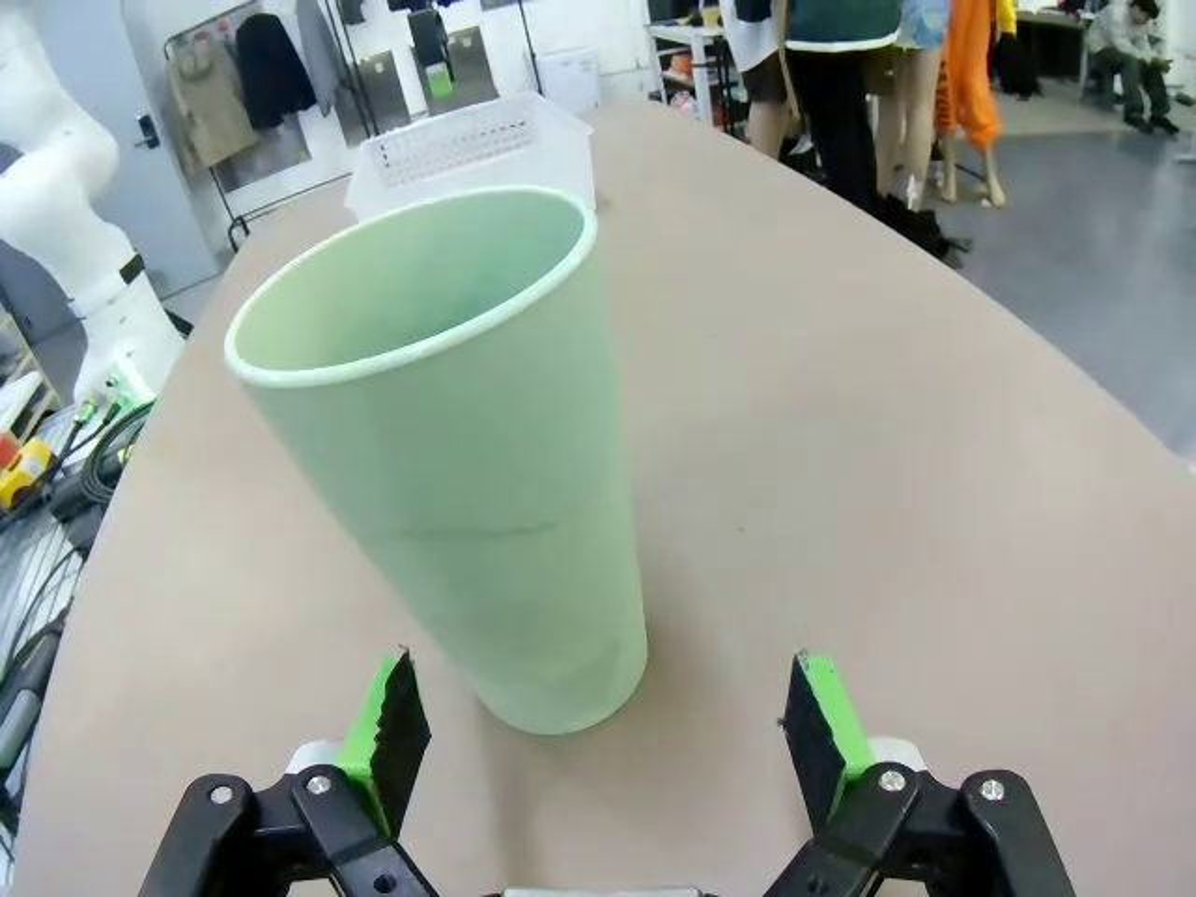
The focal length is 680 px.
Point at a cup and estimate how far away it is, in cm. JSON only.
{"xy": [468, 449], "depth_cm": 12.5}
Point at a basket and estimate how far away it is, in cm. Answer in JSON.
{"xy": [468, 141], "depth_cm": 72.0}
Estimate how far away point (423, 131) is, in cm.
70.0
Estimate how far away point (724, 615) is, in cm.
24.7
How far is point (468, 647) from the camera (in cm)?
17.9
